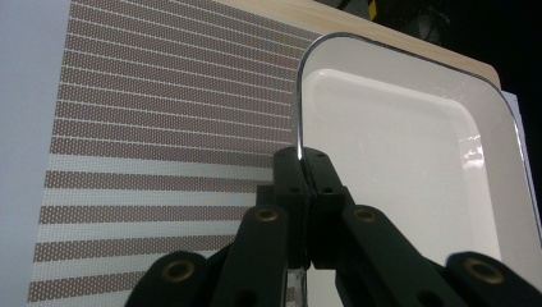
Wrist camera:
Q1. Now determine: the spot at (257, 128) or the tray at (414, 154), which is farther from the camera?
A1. The spot at (257, 128)

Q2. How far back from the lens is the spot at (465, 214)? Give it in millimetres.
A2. 192 mm

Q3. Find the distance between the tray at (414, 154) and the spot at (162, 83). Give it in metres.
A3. 0.196 m

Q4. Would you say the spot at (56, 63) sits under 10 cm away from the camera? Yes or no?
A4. No

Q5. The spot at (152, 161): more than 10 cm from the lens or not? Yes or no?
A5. Yes

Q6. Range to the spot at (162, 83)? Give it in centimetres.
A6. 22.1 cm

